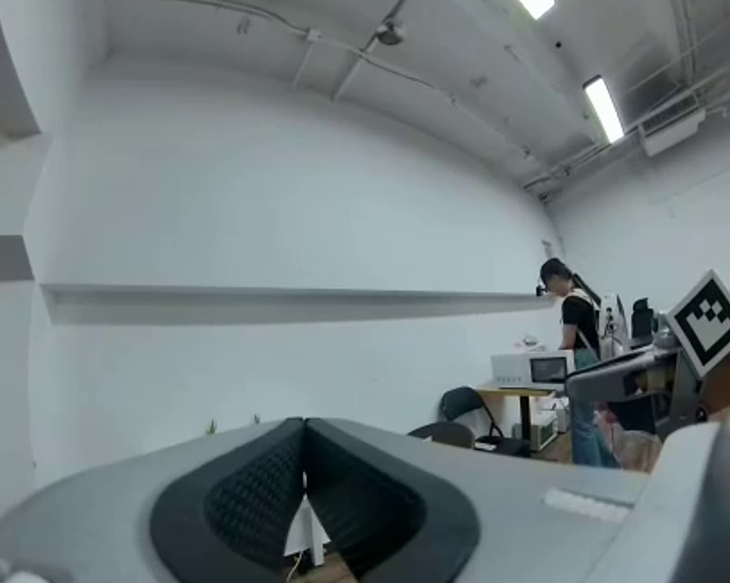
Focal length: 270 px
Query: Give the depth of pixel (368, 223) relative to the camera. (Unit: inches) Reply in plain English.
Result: From where the picture was taken, pixel (368, 223) is about 69.0 in away.
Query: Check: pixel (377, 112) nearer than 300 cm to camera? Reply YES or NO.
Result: YES.
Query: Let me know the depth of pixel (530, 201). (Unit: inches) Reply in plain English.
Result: Pixel (530, 201) has a depth from the camera of 158.7 in.
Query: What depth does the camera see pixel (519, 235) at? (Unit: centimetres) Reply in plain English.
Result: The z-distance from the camera to pixel (519, 235) is 326.9 cm.
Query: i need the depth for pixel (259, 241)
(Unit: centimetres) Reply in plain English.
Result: Relative to the camera, pixel (259, 241) sits at a depth of 127.3 cm.
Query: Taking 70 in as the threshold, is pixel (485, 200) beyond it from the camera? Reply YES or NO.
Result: YES.
